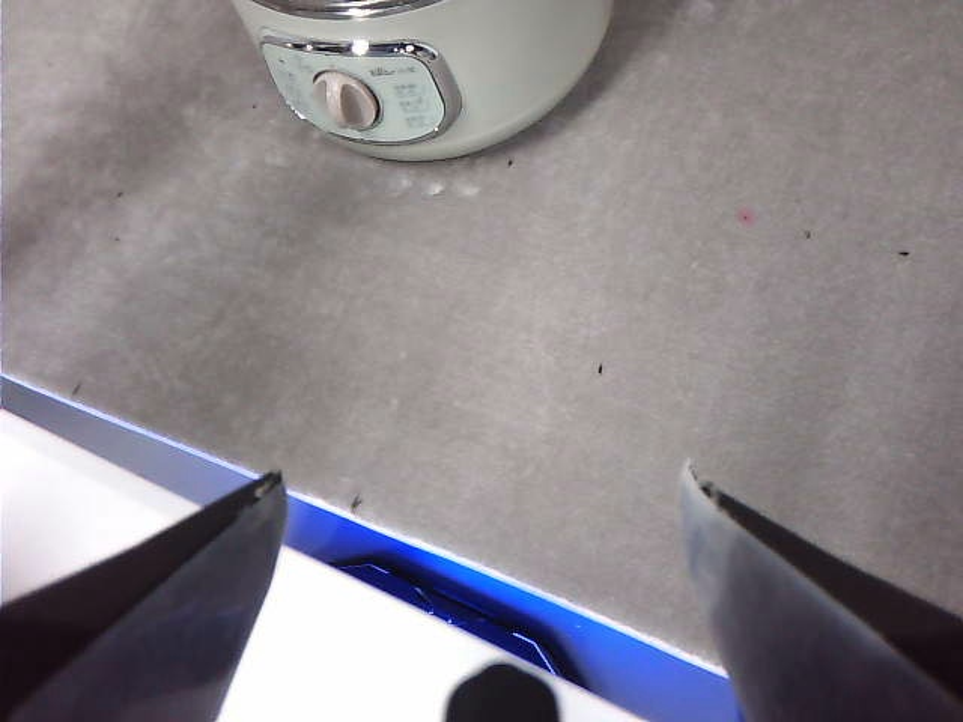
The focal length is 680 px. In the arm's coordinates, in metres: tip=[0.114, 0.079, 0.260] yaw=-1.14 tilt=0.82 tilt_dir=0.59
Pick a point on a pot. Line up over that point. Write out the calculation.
Pot: at (513, 91)
Where the gripper would land: (571, 622)
Offset right in the picture ~ -0.020 m
Offset up in the picture ~ 0.295 m
Picture right, in the arm's axes = (cos(yaw), sin(yaw)) = (cos(-1.14), sin(-1.14)) = (0.418, -0.909)
Picture up, in the arm's axes = (-sin(yaw), cos(yaw)) = (0.909, 0.418)
Move = offset right * picture right + offset up * picture up = -0.020 * (0.418, -0.909) + 0.295 * (0.909, 0.418) = (0.260, 0.141) m
New position = tip + move = (0.114, 0.079) + (0.260, 0.141) = (0.374, 0.220) m
Distance to move = sqrt(0.260**2 + 0.141**2) = 0.296 m
Lined up before the move (within 0.02 m)? 0.296 >= 0.02, so no
